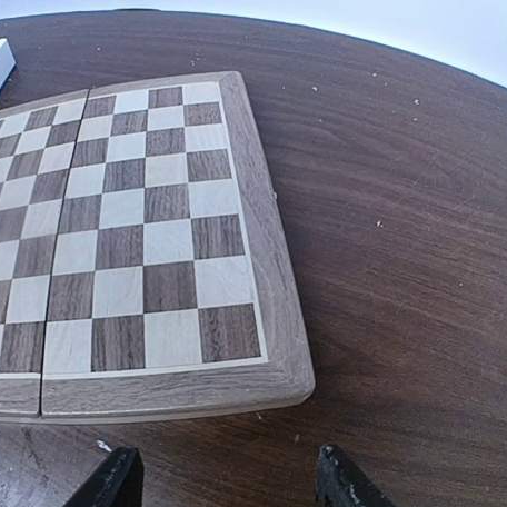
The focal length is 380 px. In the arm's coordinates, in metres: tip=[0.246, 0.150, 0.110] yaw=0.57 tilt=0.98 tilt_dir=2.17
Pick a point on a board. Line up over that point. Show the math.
Board: pixel (117, 286)
Spot straight below the gripper: (234, 471)
Offset right in the image ≈ -0.064 m
Offset up in the image ≈ 0.098 m
Image right, in the arm's axes = (cos(yaw), sin(yaw)) = (cos(0.57), sin(0.57)) = (0.842, 0.540)
Image up, in the arm's axes = (-sin(yaw), cos(yaw)) = (-0.540, 0.842)
Move = offset right × image right + offset up × image up = -0.064 × (0.842, 0.540) + 0.098 × (-0.540, 0.842) = (-0.107, 0.048) m
Goal = tip + move = (0.246, 0.150) + (-0.107, 0.048) = (0.139, 0.198) m
Length of the move = √((-0.107)² + 0.048²) = 0.117 m
Lined up to begin with (within 0.02 m)? 0.117 ≥ 0.02, so no
